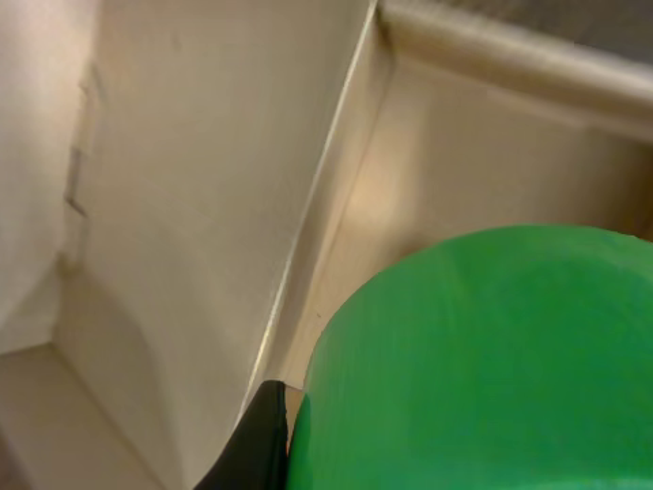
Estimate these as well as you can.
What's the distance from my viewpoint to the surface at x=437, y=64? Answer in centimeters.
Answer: Estimated at 19 cm.
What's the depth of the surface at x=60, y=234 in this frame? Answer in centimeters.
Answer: About 26 cm from the camera.
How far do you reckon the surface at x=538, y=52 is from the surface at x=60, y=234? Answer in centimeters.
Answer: 27 cm
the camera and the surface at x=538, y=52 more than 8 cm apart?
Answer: yes
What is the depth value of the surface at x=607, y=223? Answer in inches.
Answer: The surface at x=607, y=223 sits about 8 in away.
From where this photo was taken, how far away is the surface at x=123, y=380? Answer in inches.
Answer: I'd estimate 11 in.
